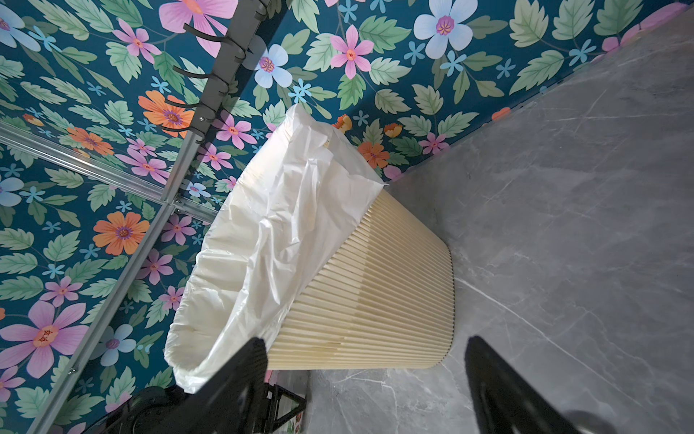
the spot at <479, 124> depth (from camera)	47.9 cm
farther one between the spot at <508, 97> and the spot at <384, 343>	The spot at <508, 97>
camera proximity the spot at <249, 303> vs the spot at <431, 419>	The spot at <249, 303>
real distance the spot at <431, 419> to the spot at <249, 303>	31.4 cm
